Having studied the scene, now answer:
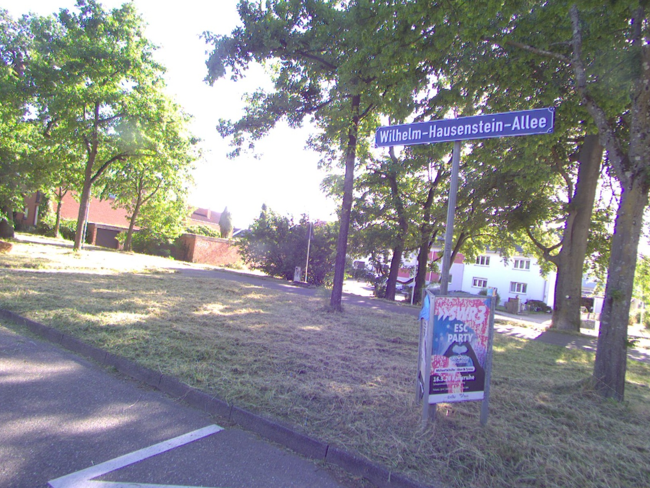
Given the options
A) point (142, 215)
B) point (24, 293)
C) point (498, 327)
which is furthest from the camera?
point (142, 215)

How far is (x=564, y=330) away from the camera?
46.1 feet

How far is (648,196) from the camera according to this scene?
191 inches

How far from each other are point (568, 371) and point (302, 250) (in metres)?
17.2

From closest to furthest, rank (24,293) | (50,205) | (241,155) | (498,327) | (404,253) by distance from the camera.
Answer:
(498,327) → (24,293) → (241,155) → (404,253) → (50,205)

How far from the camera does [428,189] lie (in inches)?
1007

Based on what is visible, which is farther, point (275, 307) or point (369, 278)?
point (369, 278)

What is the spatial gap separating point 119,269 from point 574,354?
14.6m

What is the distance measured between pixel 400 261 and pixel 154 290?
15341mm

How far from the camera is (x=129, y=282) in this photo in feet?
37.0

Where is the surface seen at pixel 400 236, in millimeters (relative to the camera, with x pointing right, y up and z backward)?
(4045, 388, -21857)

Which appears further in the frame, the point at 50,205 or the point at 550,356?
the point at 50,205

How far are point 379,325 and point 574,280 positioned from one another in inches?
366

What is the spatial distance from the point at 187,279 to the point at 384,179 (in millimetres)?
14452

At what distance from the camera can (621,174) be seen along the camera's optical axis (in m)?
4.99

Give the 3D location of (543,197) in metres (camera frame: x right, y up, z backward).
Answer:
(8.65, 1.77, -16.41)

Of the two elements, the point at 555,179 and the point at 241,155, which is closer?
the point at 555,179

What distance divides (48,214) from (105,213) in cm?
624

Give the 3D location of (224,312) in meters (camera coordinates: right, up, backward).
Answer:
(-2.05, -1.35, -8.01)

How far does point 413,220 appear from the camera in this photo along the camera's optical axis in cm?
2190

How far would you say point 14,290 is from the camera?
7.30 m

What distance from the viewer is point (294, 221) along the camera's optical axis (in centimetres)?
2425

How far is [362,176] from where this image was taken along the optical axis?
84.1ft
